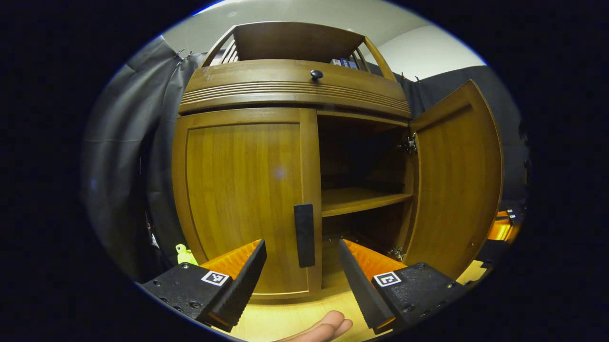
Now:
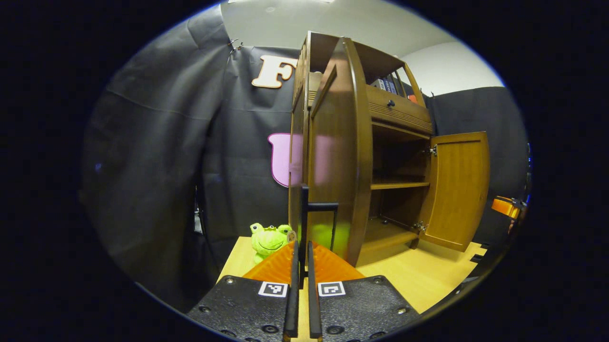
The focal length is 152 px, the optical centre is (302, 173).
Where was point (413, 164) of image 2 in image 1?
[391, 168]
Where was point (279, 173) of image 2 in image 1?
hidden
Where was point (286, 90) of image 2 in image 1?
hidden
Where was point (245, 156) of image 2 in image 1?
hidden
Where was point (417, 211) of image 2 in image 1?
[395, 234]
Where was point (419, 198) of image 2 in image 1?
[397, 216]
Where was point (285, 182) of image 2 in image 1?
hidden
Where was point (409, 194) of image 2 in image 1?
[385, 209]
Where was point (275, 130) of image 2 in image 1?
hidden
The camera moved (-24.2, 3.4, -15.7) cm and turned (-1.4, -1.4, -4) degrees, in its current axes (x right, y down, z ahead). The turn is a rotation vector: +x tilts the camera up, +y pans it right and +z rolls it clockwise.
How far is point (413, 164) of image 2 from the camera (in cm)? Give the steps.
Match in image 1: (391, 168)
Lens distortion: too large to triangulate
Depth ≈ 57.7 cm
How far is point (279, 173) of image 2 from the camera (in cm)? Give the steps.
Match in image 1: hidden, so can't triangulate
Depth ≈ 77.1 cm
